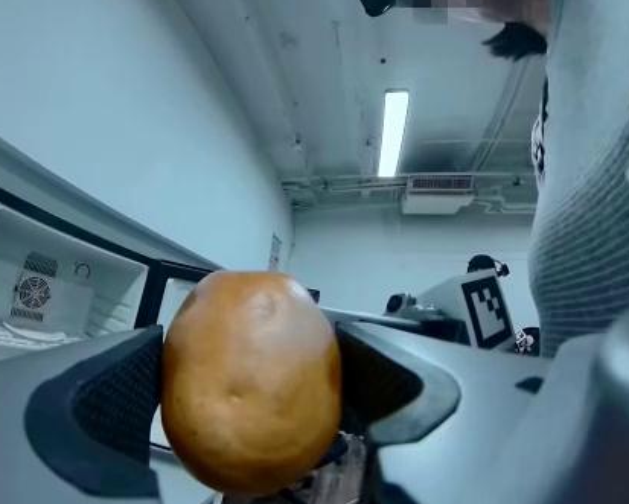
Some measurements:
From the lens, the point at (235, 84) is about 175.4 cm away.
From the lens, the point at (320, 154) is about 303.5 cm away.
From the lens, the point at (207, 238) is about 166.7 cm away.
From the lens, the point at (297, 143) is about 234.8 cm away.
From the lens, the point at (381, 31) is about 149.9 cm away.
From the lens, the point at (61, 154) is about 52.4 cm away.
